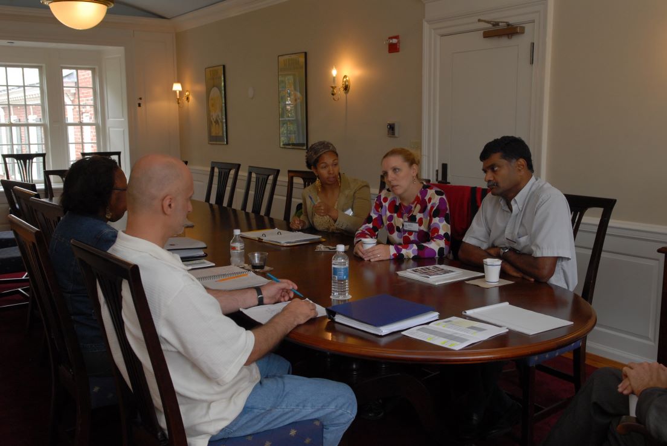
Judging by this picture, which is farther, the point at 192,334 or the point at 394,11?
the point at 394,11

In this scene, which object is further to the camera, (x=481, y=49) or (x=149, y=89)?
(x=149, y=89)

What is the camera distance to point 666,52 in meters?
3.14

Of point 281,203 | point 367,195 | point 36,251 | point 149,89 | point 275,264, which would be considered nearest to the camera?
point 36,251

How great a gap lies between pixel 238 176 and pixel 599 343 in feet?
15.4

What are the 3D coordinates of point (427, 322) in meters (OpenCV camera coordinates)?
(0.29, 0.30, 1.84)

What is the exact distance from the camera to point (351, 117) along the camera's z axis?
5379 mm

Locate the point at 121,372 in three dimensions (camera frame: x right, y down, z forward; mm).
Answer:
(-597, 420, 1696)

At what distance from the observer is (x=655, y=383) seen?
5.35 ft

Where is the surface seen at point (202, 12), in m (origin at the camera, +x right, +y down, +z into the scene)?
(-1.60, -2.56, 7.32)

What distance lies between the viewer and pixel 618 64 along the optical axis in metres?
3.35

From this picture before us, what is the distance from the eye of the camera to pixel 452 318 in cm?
186

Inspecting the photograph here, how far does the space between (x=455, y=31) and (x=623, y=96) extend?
134cm

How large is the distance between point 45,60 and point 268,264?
6846 mm

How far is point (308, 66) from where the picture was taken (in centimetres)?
585

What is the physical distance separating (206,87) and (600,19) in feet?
17.3

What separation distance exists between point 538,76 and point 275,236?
1.92 metres

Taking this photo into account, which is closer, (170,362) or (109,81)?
(170,362)

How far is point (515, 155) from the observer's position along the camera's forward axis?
2.60m

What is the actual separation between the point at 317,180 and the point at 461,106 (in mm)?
1266

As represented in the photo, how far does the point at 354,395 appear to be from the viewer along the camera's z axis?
194 cm

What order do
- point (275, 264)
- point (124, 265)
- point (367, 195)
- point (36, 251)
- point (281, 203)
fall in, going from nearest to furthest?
point (124, 265), point (36, 251), point (275, 264), point (367, 195), point (281, 203)

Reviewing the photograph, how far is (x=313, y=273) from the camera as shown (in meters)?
2.49
